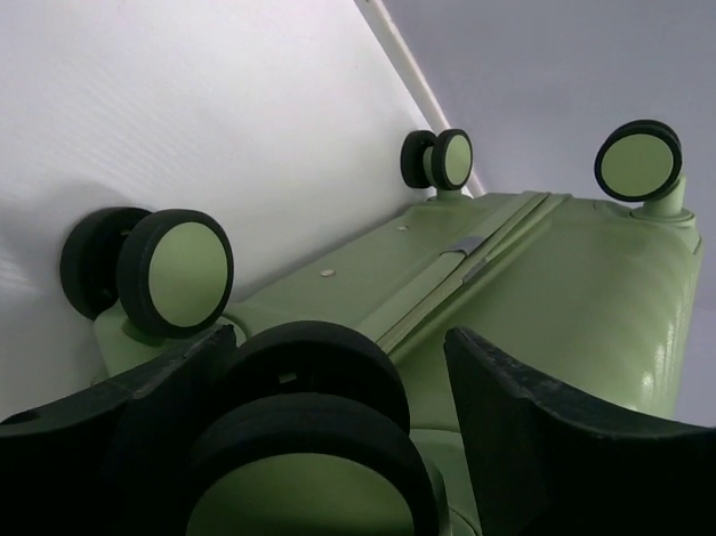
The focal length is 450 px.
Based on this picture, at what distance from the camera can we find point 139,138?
8.21 inches

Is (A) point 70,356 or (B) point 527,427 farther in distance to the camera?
(A) point 70,356

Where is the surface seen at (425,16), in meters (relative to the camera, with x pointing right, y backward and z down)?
(0.054, -0.359, -0.202)

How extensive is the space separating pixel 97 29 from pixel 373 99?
0.223m

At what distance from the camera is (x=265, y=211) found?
0.286 m

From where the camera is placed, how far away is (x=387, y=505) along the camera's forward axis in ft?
0.290

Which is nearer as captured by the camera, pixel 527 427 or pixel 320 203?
pixel 527 427

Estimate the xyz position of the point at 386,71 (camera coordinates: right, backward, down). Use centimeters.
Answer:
(2.4, -37.8, -16.6)

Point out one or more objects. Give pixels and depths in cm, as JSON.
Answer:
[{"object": "black wheel", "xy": [315, 441], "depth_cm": 8.5}]

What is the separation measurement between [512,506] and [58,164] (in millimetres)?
201

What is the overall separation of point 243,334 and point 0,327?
0.312ft

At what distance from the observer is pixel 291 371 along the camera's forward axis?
0.115m

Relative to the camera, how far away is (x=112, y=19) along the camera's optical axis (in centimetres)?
18.9

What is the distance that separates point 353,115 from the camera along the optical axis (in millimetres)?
349

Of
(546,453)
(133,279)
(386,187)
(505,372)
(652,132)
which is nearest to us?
(546,453)

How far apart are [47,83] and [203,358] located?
13.7 centimetres

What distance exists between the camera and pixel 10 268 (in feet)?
0.567

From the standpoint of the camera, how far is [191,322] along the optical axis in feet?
0.619
